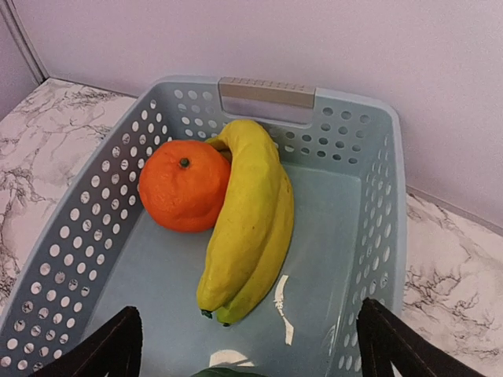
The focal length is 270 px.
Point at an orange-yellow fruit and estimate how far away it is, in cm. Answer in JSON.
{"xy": [184, 178], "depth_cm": 18.1}
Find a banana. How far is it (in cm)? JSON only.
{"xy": [240, 239], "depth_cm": 15.4}
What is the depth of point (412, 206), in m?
0.224
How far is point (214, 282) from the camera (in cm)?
14.6
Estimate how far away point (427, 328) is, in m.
0.160
